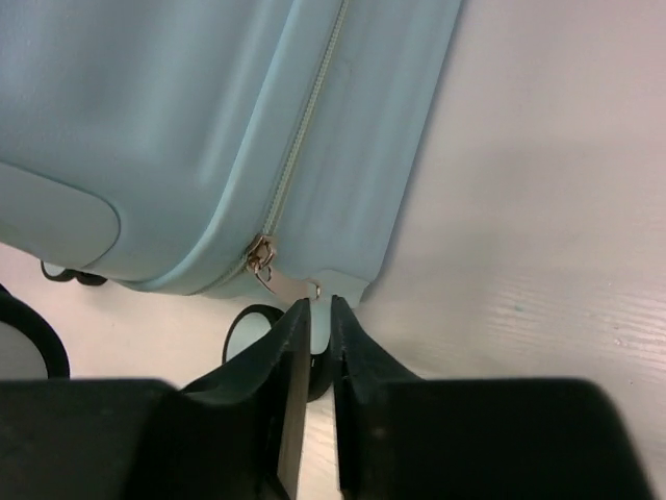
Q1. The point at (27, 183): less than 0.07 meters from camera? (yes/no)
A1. no

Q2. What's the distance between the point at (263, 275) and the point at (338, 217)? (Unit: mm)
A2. 57 millimeters

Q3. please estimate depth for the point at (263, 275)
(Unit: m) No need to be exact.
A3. 0.15 meters

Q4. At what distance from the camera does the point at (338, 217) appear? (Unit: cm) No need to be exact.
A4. 19 centimeters

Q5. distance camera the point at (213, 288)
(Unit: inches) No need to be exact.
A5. 6 inches

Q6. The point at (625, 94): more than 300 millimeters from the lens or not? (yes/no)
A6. no

